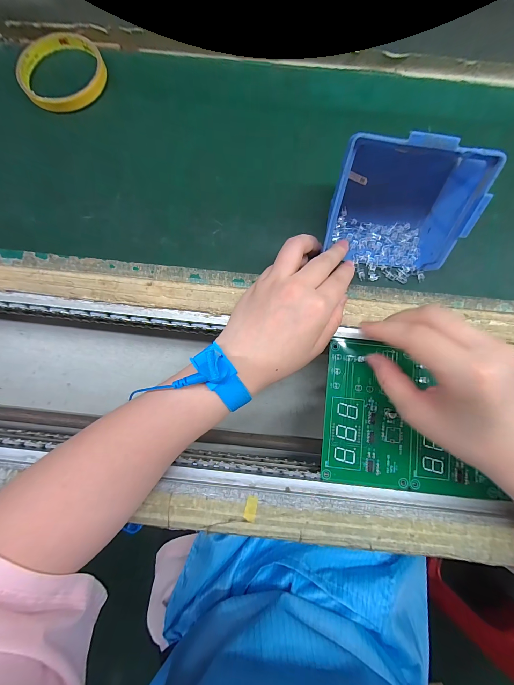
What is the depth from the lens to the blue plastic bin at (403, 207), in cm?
22.1
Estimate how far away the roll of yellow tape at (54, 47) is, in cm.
27.3
